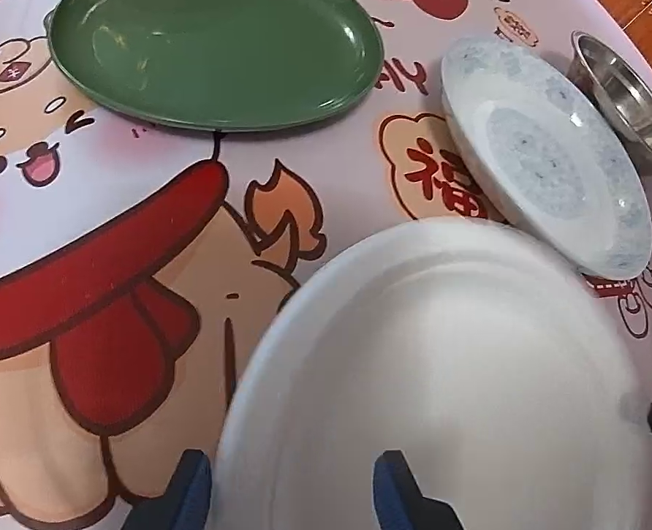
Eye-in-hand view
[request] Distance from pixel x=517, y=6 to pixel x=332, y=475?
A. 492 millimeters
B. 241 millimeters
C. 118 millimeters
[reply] A. 492 millimeters
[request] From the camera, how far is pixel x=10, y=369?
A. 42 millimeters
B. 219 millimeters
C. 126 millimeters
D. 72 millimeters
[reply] C. 126 millimeters
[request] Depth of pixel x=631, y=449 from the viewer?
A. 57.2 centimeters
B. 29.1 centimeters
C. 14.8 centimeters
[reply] C. 14.8 centimeters
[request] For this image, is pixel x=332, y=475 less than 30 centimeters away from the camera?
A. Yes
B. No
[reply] A. Yes
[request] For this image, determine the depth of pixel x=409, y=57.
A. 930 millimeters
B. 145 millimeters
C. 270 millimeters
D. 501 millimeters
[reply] C. 270 millimeters
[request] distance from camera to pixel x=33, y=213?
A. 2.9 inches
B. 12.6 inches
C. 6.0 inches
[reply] C. 6.0 inches
